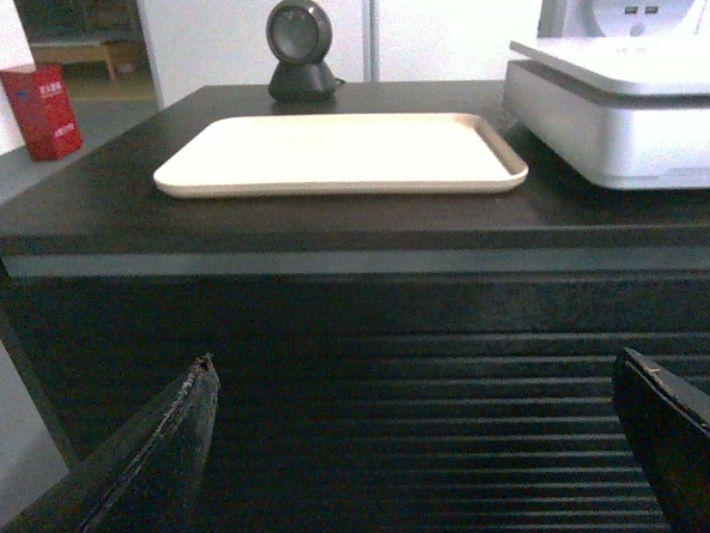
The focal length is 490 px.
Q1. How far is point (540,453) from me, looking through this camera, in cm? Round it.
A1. Around 42 centimetres.

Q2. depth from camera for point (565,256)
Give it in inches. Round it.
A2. Around 13 inches.

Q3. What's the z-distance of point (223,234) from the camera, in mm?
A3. Around 342 millimetres.

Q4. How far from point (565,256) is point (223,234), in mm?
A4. Around 242 millimetres.

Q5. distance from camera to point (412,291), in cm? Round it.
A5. Around 35 centimetres.

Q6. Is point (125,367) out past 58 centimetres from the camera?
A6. Nope.

